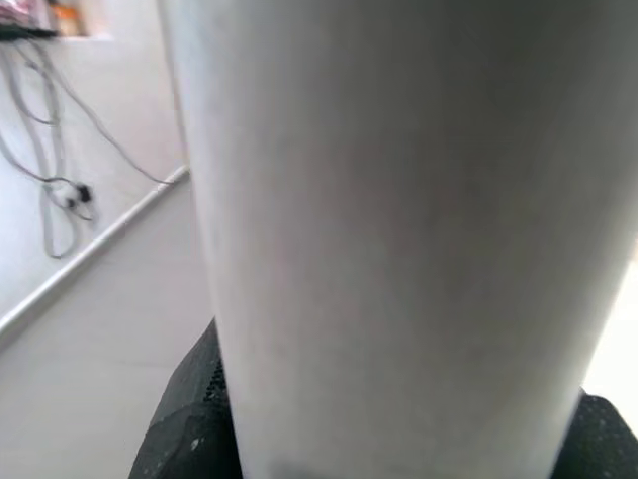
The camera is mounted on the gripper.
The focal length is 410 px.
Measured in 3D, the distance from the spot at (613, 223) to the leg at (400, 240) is 28 millimetres.
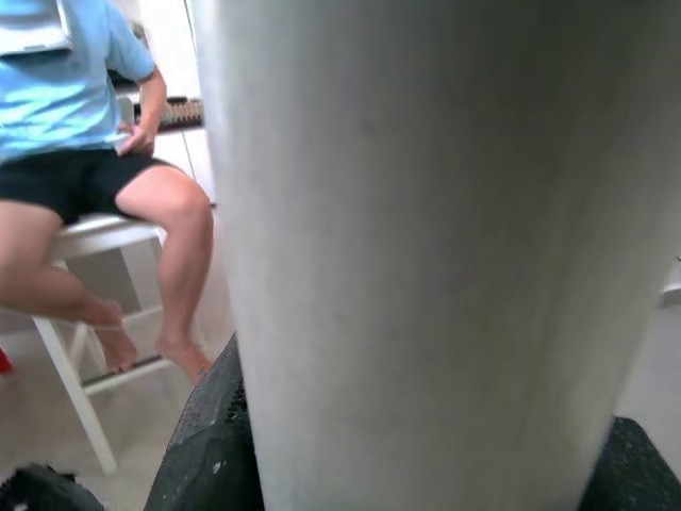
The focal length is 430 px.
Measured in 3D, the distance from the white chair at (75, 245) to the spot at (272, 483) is 1048 millimetres.
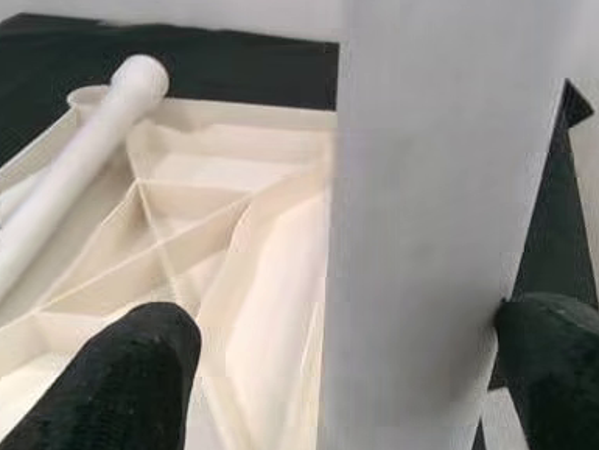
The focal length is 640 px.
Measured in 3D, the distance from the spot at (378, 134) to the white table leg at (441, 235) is 16 millimetres.
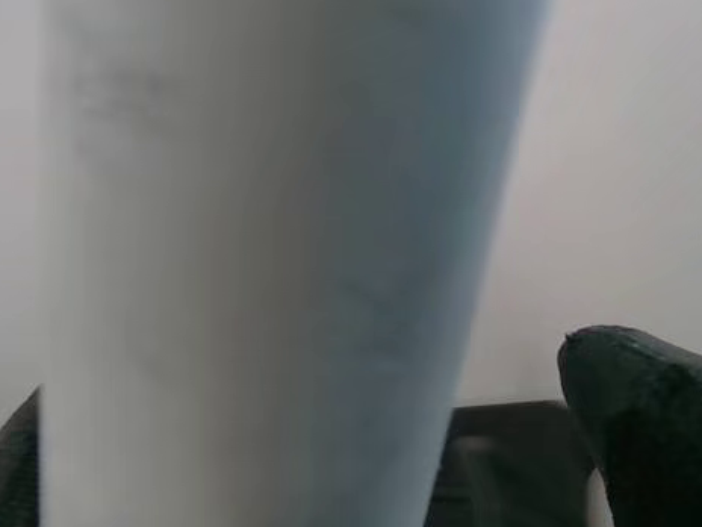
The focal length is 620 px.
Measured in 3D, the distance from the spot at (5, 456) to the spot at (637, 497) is 78 millimetres.
